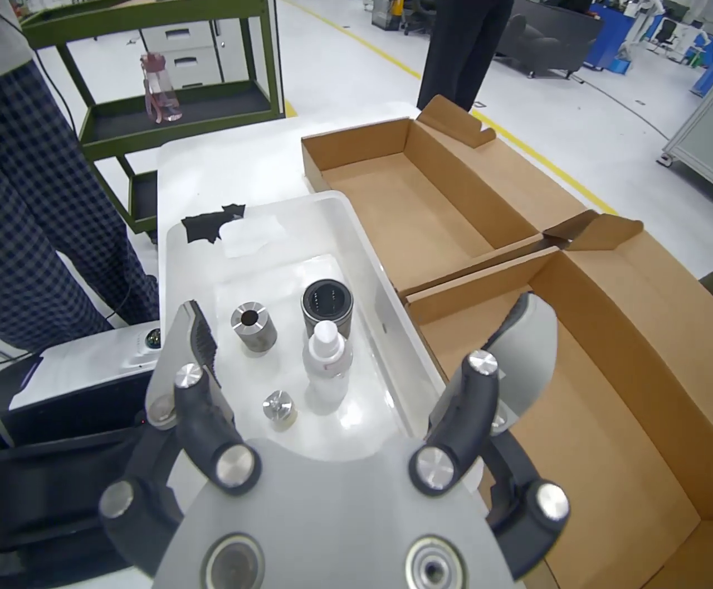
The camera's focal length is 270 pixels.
Point (311, 143) or point (484, 269), which one's closer? Use a full sentence.
Weighing point (484, 269) against point (311, 143) for camera distance, the nearer is point (484, 269).
Distance from camera: which is greater, point (70, 217) or point (607, 87)? Use a full sentence.
In terms of distance to the camera, between point (70, 217) and point (607, 87) the larger belongs to point (607, 87).
Checking: how far is point (546, 52) from my camera right now? Use inches. Tell me briefly.
The z-distance from the camera to point (546, 52) is 96.9 inches.
Find the depth of point (576, 401). Use inches. Tell me briefly.
Point (576, 401) has a depth from the camera of 10.7 inches.
Any idea how far point (70, 217) is from point (311, 143)? Use inches. Use a full sentence.
The direct distance between point (70, 217) and point (311, 143) works out to 21.6 inches.
Compute the depth of point (444, 33) in camera coordinates. Use inches. Tell me briefly.
Point (444, 33) appears at a camera distance of 38.3 inches.
